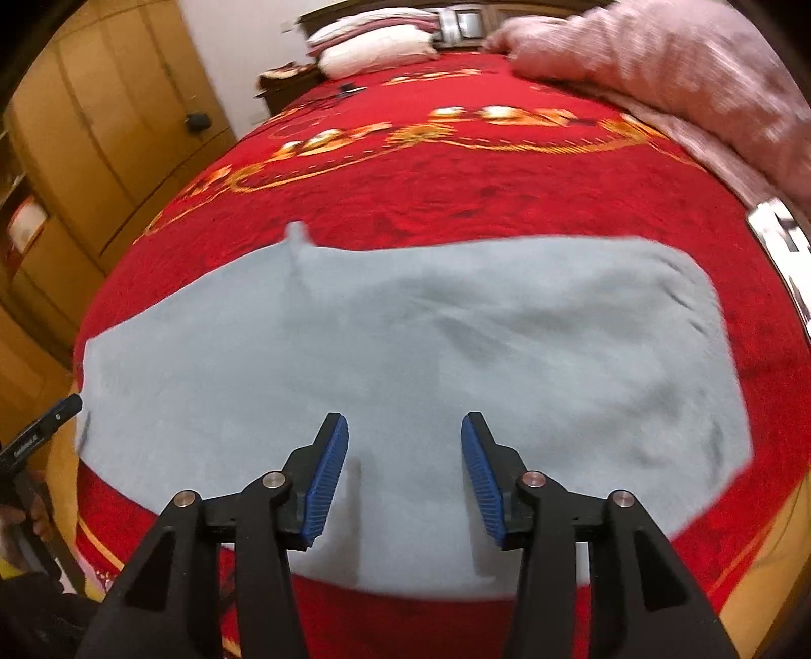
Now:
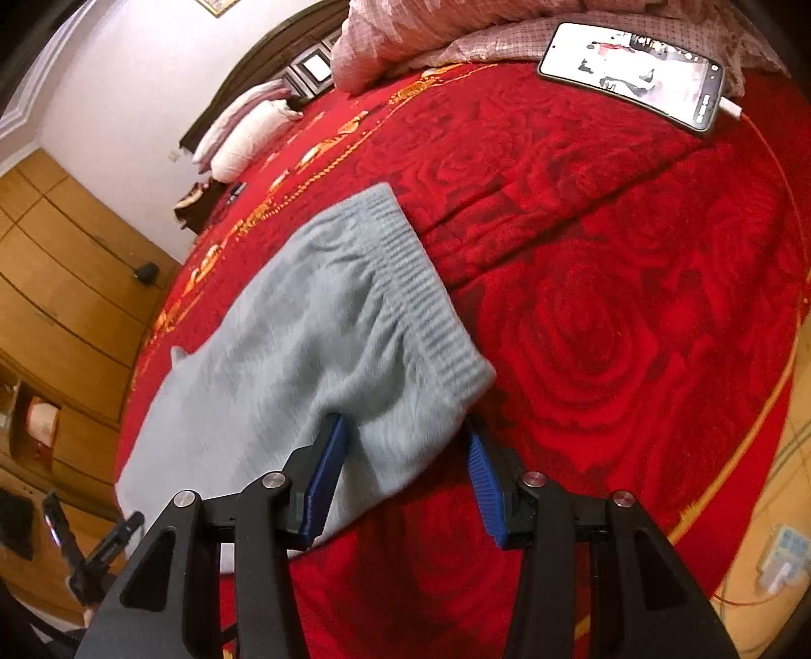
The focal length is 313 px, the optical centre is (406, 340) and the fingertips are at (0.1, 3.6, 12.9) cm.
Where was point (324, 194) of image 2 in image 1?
[553, 178]
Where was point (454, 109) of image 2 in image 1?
[687, 197]
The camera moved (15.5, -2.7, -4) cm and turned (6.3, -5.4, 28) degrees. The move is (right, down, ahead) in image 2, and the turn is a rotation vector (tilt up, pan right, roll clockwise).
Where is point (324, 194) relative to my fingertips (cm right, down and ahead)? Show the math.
Match in image 1: (553, 178)
Lens distortion: too large to triangulate
Estimated depth ≈ 26.0 cm
Right of the camera ≈ -7.5 cm
Down from the camera ≈ -13.4 cm
Offset = (right, down, depth) - fingertips = (-7.5, -13.4, 26.0) - (0.1, 3.6, 12.9) = (-7.6, -17.0, 13.1) cm
Between the fingers? no
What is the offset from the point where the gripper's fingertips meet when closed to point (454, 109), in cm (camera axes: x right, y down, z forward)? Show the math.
Match in image 1: (687, 197)
Lens distortion: too large to triangulate
Estimated depth ≈ 21.9 cm
Right of the camera ≈ 4.3 cm
Down from the camera ≈ -20.5 cm
Offset = (right, down, depth) - fingertips = (4.3, -20.5, 21.9) - (0.1, 3.6, 12.9) = (4.2, -24.1, 9.0) cm
Between the fingers? no
